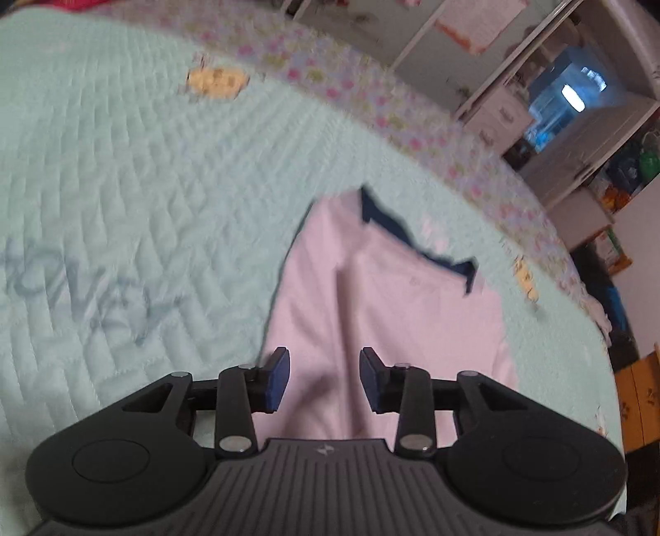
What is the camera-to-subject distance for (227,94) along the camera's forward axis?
0.307 meters

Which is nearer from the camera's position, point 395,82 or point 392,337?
point 392,337

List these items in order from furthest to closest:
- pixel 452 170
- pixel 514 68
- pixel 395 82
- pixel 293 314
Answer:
pixel 514 68 > pixel 395 82 > pixel 452 170 > pixel 293 314

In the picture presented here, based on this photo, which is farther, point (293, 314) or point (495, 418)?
point (293, 314)

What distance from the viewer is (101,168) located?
0.556 feet

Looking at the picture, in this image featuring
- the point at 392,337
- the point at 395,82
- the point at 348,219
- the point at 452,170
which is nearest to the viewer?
the point at 392,337

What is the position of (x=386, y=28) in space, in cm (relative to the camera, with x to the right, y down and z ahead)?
(37.7, -152.8, 137.2)

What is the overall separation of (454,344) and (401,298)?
2.98 inches

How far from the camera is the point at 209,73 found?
0.315 meters

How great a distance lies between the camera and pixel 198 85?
28.7 centimetres

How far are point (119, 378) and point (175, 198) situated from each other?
0.424 feet

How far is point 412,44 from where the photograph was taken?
1430 mm

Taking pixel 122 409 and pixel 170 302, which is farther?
pixel 170 302

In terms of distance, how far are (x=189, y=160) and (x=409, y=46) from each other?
6.330 ft

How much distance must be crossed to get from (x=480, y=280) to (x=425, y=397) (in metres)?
0.351

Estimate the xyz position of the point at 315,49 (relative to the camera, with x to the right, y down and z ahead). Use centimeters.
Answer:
(-2.4, -62.6, 66.3)

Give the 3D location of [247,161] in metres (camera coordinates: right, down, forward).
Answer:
(-0.070, -0.107, 0.258)

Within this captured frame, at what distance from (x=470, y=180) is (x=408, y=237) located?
0.487m

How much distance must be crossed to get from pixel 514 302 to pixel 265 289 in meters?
0.421

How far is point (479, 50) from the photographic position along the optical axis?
1367 millimetres

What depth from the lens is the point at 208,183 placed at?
21.9cm

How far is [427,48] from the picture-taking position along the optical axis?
1439 mm

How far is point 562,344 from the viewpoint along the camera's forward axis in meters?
0.501
